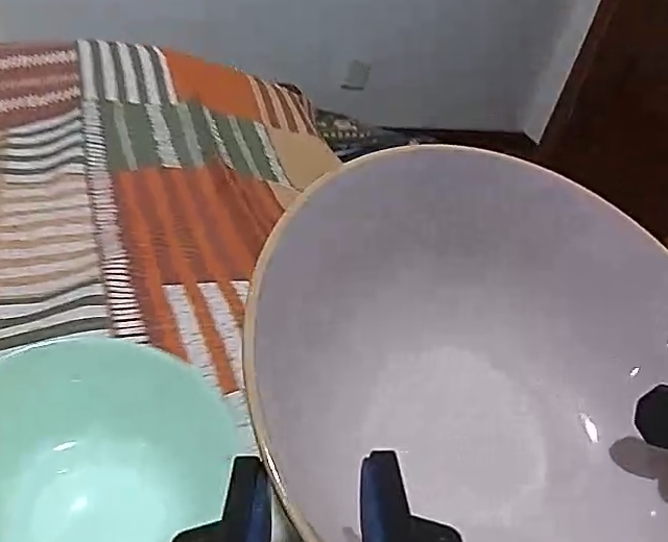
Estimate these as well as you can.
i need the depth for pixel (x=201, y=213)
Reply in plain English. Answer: It's roughly 52.8 cm from the lens.
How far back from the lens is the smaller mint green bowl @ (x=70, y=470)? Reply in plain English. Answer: Its depth is about 29.2 cm.
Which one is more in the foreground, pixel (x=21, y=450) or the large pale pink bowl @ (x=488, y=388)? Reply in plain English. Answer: It looks like the large pale pink bowl @ (x=488, y=388) is nearer.
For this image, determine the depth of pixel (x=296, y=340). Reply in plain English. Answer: Approximately 15.5 cm.
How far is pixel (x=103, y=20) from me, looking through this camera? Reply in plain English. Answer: Around 137.6 cm.
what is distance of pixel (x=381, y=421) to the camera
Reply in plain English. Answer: I'd say 17.1 cm.
